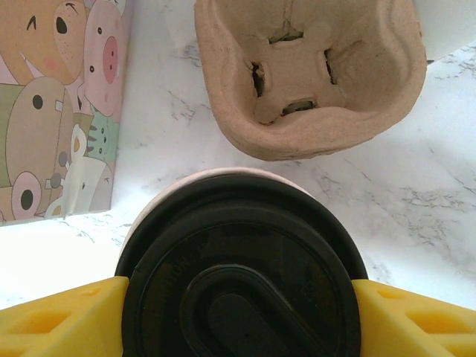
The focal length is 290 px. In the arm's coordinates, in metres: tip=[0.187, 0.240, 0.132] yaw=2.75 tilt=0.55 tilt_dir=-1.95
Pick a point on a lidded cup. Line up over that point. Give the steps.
Lidded cup: pixel (242, 275)
Spot straight below the gripper: (239, 292)
Error right in the image ≈ 0.001 m
Error up in the image ≈ 0.009 m
Image right, in the arm's axes = (cos(yaw), sin(yaw)) = (cos(2.75), sin(2.75)) = (-0.924, 0.382)
Image up, in the arm's axes = (-sin(yaw), cos(yaw)) = (-0.382, -0.924)
Move = error right × image right + error up × image up = 0.001 × (-0.924, 0.382) + 0.009 × (-0.382, -0.924) = (-0.004, -0.008) m
New position = tip + move = (0.187, 0.240) + (-0.004, -0.008) = (0.183, 0.232) m
Distance to move = √((-0.004)² + (-0.008)²) = 0.009 m
Lined up already (within 0.02 m)? 0.009 < 0.02, so yes
